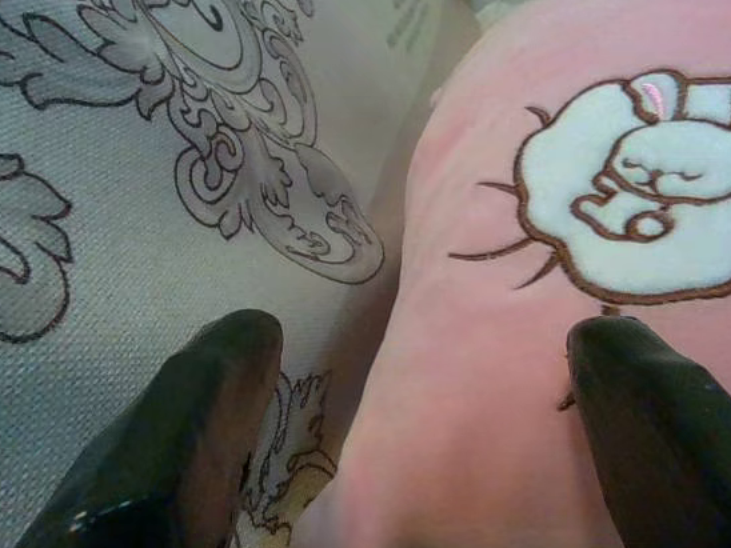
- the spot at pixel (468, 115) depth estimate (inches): 8.1
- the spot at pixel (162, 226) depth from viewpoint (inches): 6.1
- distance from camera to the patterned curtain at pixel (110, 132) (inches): 5.9
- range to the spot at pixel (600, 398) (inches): 3.5
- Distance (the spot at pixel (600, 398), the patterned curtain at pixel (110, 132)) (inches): 5.4
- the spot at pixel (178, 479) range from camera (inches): 2.4
